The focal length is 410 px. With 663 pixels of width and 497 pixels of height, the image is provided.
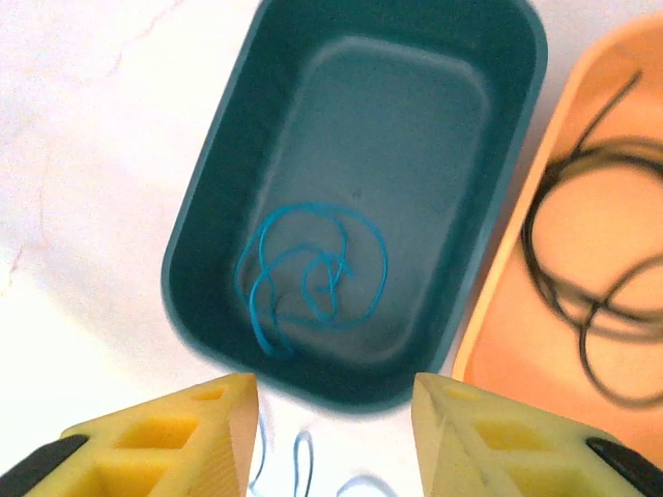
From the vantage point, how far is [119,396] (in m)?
0.302

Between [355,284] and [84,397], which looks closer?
[355,284]

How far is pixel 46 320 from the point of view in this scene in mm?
321

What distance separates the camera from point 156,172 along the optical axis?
1.033ft

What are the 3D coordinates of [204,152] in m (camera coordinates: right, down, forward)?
(-0.072, -0.055, 0.234)

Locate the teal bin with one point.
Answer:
(497,207)

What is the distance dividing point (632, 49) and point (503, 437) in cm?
22.4

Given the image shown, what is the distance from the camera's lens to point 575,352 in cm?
24.1

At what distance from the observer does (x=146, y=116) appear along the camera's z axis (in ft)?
1.055

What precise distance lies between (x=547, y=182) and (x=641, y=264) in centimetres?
7.1

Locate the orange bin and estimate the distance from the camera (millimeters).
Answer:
[508,352], 248 millimeters

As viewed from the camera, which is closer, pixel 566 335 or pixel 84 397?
pixel 566 335

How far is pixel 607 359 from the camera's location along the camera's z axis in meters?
0.237

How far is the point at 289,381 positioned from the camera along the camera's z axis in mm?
219

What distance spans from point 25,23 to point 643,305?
0.521 metres

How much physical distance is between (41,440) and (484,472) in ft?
1.216

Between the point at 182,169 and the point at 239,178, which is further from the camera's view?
the point at 182,169

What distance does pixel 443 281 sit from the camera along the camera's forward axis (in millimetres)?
245

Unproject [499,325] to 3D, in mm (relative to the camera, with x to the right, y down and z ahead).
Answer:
(105, 48, 250)
